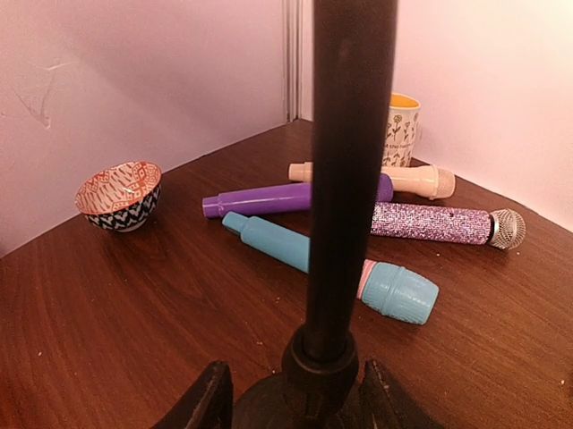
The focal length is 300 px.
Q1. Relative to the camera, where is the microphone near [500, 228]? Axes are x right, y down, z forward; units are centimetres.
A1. (24.2, 1.8, 29.5)

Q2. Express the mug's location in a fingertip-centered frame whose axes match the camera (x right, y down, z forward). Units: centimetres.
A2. (14.9, -15.6, 29.8)

